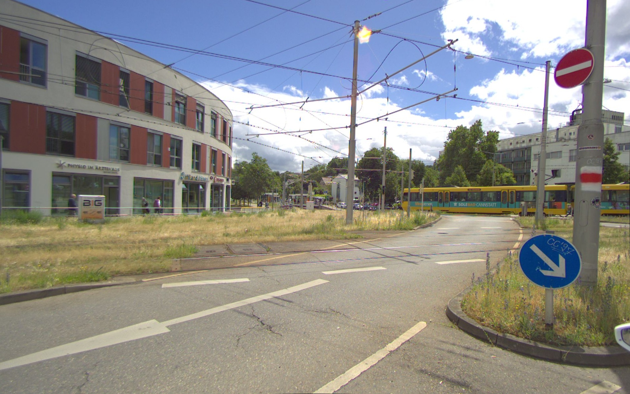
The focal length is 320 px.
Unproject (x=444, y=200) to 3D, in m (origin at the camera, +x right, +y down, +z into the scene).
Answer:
(16.34, 0.08, 41.44)

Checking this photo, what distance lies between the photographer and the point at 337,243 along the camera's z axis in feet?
33.7

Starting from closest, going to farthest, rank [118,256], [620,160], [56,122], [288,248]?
[118,256]
[288,248]
[56,122]
[620,160]

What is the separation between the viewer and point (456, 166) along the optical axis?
66045 mm

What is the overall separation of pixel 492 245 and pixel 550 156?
234ft

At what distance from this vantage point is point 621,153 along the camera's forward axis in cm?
5487

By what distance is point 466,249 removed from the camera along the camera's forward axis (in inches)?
377

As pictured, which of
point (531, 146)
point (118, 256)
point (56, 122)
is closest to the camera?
point (118, 256)

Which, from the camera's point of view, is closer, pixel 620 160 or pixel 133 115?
pixel 133 115

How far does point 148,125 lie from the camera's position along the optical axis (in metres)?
26.7

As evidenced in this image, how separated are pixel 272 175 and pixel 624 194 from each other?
39.9 metres

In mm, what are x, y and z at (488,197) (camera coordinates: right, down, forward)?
(20371, -174, 38543)

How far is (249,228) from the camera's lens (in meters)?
13.6

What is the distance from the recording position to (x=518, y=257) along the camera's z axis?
12.7 feet

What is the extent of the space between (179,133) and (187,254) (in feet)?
81.9

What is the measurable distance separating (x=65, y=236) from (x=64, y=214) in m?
9.75

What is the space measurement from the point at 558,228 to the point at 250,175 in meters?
36.9

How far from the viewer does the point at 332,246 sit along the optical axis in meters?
9.77

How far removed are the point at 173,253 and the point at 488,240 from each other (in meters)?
10.4

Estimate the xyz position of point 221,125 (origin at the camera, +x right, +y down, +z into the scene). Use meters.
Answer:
(-11.76, -8.72, 39.80)

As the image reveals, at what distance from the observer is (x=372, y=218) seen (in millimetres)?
18490

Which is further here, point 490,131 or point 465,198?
point 490,131
